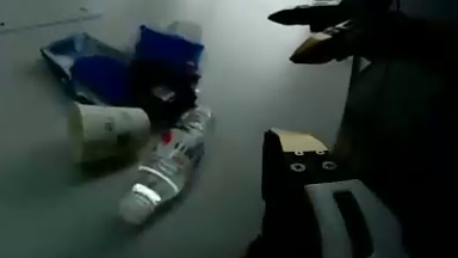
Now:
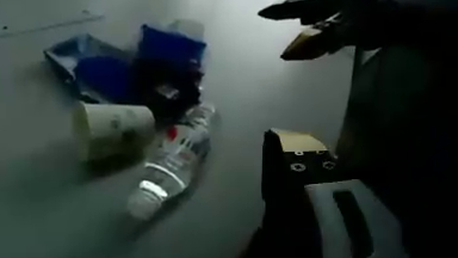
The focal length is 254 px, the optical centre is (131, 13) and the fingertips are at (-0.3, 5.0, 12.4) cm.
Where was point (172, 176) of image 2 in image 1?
[165, 180]
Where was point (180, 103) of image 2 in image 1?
[176, 106]
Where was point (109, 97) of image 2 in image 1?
[105, 98]
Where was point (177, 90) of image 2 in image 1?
[173, 92]
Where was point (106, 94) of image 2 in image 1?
[102, 95]
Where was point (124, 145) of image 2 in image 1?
[118, 147]
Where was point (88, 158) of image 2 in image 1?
[82, 159]
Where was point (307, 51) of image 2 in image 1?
[314, 56]
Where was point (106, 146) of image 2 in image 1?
[100, 148]
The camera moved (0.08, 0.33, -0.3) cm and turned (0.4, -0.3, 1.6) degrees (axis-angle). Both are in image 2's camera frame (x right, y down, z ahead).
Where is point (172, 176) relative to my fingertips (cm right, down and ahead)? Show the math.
In image 1: (165, 180)
Lens distortion: too large to triangulate
Depth: about 22.5 cm
Right of the camera: about 4.2 cm
Down from the camera: about 17.2 cm
Offset = (right, down, depth) - fingertips = (4.2, 17.2, 22.5) - (-0.3, 5.0, 12.4) = (4.5, 12.2, 10.1) cm
Between the fingers? no
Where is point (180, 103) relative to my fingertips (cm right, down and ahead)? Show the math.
In image 1: (176, 106)
Lens distortion: small
Without the rotation = (176, 106) rotated by (-0.4, 0.3, -1.6) degrees = (180, 107)
Parallax in y = 107 - 103 = 4 px, too small to triangulate
Depth: about 36.1 cm
Right of the camera: about 7.4 cm
Down from the camera: about 13.5 cm
Offset = (right, down, depth) - fingertips = (7.4, 13.5, 36.1) - (-0.3, 5.0, 12.4) = (7.7, 8.5, 23.7) cm
Between the fingers? no
